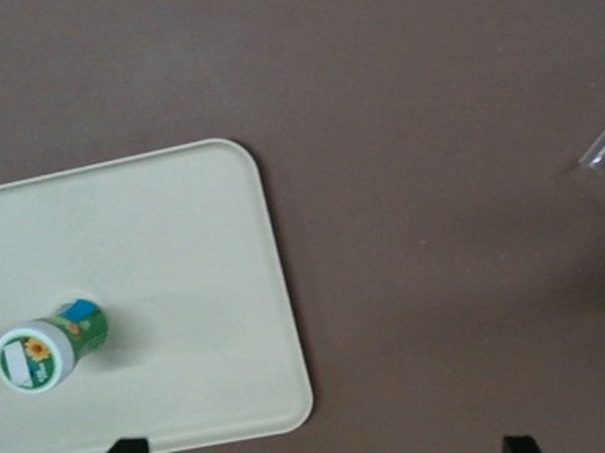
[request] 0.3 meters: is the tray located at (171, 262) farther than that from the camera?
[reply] yes
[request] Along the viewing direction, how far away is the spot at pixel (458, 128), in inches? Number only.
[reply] 19.2
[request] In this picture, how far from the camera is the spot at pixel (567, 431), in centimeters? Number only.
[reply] 52.3
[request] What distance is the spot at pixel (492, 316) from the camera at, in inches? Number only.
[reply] 20.2
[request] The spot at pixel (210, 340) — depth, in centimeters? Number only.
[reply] 55.2
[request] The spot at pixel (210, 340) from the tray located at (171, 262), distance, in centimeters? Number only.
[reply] 7.7
